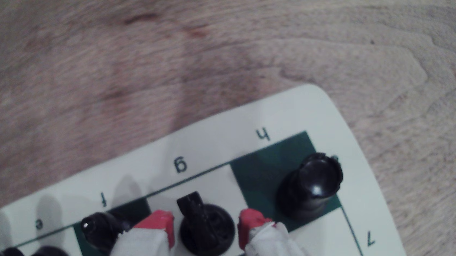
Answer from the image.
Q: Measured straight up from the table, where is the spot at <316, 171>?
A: approx. 4 cm
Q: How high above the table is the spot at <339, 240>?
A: approx. 0 cm
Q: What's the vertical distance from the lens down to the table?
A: approx. 14 cm
